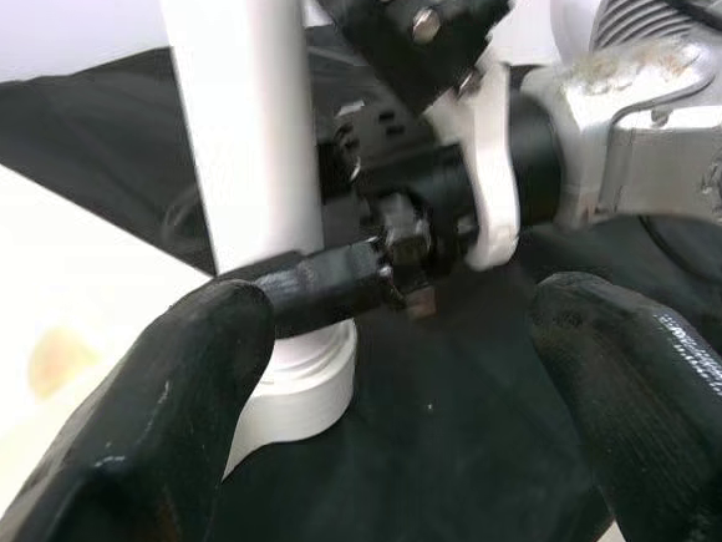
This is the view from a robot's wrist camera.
**Question:** At what distance from the camera does the spot at pixel column 457, row 421 appear? Report lengths in m.
**Answer:** 0.233m

**Question:** Please identify which of the spot at pixel column 164, row 353 and the spot at pixel column 712, row 141 is nearest the camera.
**Answer:** the spot at pixel column 164, row 353

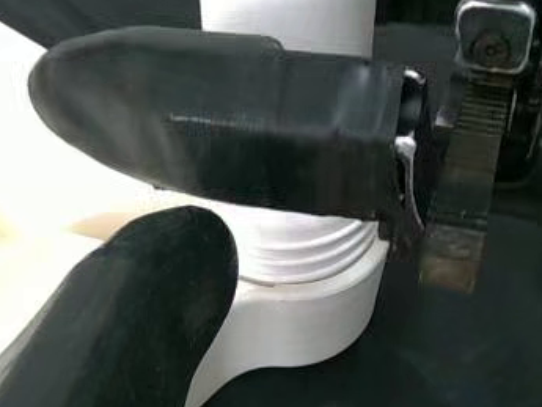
**Question:** At what distance from the camera does the spot at pixel column 512, row 32 appear? Report lengths in m.
**Answer:** 0.094m

**Question:** Please identify which of the spot at pixel column 280, row 335 and the spot at pixel column 376, row 187 is nearest the camera.
**Answer:** the spot at pixel column 376, row 187

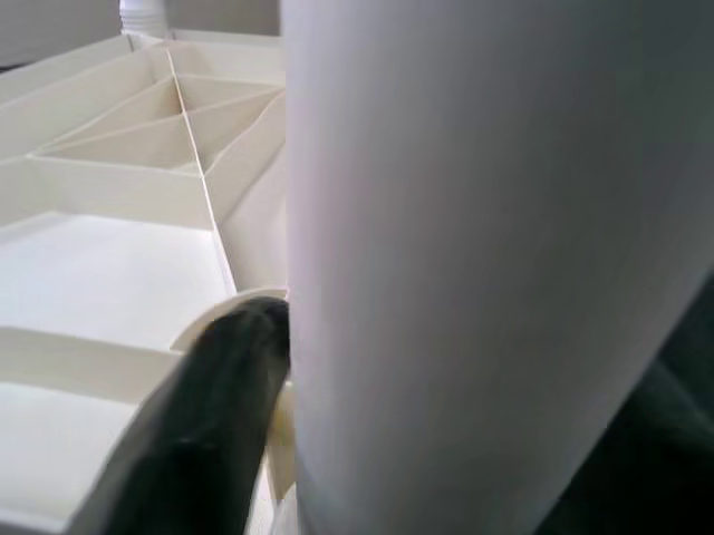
**Question:** At what distance from the camera does the spot at pixel column 151, row 416 appear? Report lengths in m.
**Answer:** 0.062m

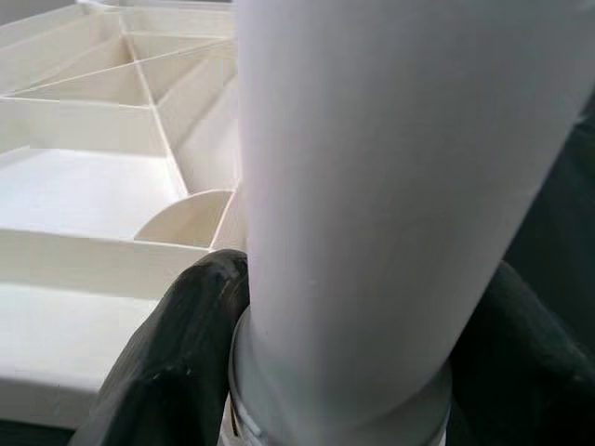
**Question:** At what distance from the camera does the spot at pixel column 144, row 330 appear? Report lengths in m.
**Answer:** 0.062m

